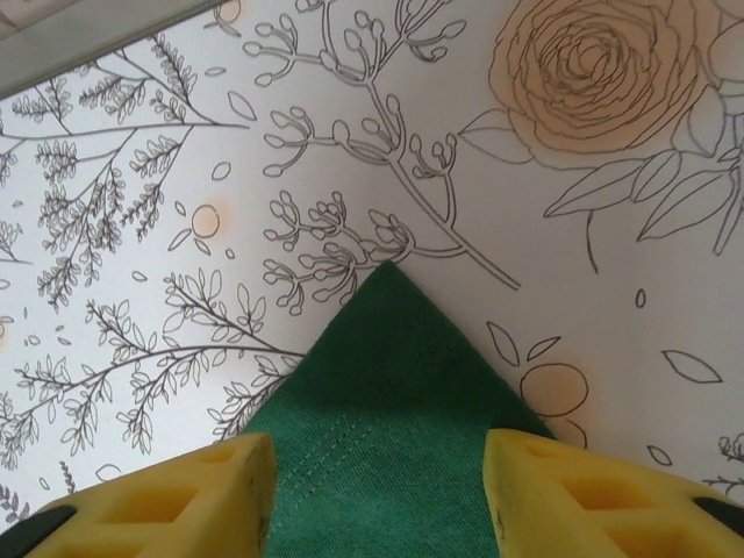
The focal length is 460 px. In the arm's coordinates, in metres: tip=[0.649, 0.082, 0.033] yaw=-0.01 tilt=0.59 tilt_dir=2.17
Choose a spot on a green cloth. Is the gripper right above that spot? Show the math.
Green cloth: at (378, 423)
Where the gripper would land: (393, 439)
Offset right in the image ≈ -0.003 m
Offset up in the image ≈ 0.003 m
Image right, in the arm's axes = (cos(yaw), sin(yaw)) = (cos(-0.01), sin(-0.01)) = (1.000, -0.010)
Image up, in the arm's axes = (-sin(yaw), cos(yaw)) = (0.010, 1.000)
Move = offset right × image right + offset up × image up = -0.003 × (1.000, -0.010) + 0.003 × (0.010, 1.000) = (-0.003, 0.003) m
New position = tip + move = (0.649, 0.082) + (-0.003, 0.003) = (0.646, 0.085) m
Length of the move = √((-0.003)² + 0.003²) = 0.004 m
Lined up (within 0.02 m)? 0.004 < 0.02, so yes
